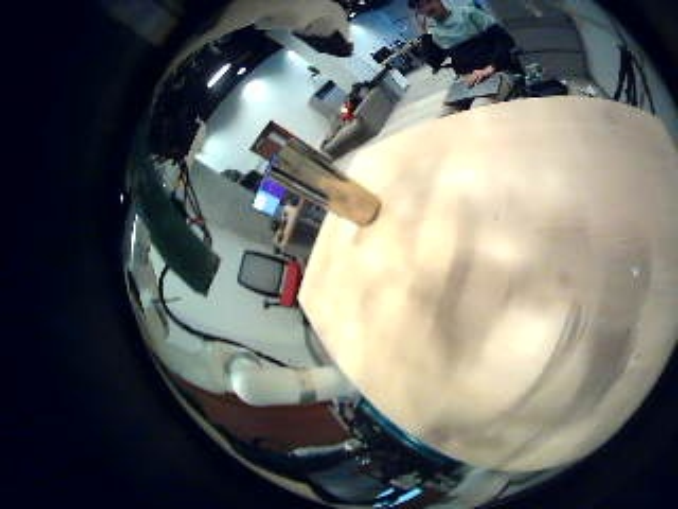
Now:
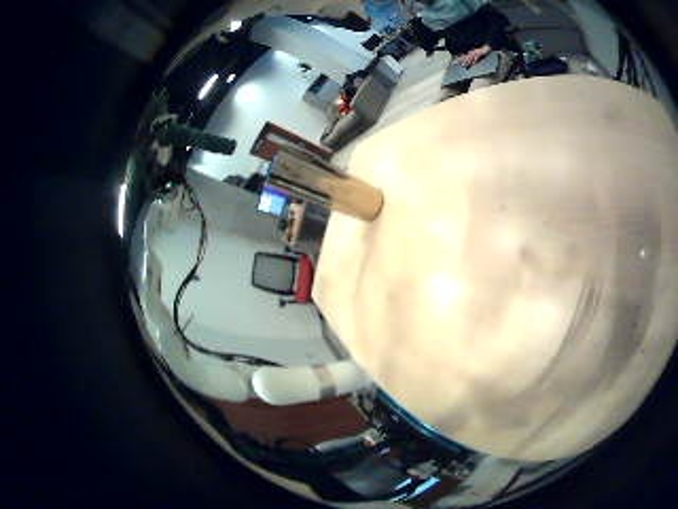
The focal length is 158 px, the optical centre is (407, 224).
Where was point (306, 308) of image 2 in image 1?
[290, 312]
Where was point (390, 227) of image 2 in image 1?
[385, 233]
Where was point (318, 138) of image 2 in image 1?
[319, 143]
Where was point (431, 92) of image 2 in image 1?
[432, 109]
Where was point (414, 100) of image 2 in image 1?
[416, 115]
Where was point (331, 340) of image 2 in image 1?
[314, 346]
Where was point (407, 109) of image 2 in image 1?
[409, 122]
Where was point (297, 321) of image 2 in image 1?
[281, 324]
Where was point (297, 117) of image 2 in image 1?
[301, 120]
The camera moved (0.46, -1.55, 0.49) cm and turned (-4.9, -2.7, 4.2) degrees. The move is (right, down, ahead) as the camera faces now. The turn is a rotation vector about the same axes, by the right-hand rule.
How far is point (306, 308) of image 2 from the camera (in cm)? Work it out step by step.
Match in image 1: (290, 312)
Lens distortion: too large to triangulate
Depth by eye ≈ 173.8 cm
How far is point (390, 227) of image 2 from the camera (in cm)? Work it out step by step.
Match in image 1: (385, 233)
Lens distortion: small
Without the rotation = (385, 233) rotated by (4.9, 2.7, -4.2) degrees = (393, 221)
Disparity in y = 221 − 227 = -6 px, too small to triangulate
Depth by eye ≈ 37.8 cm
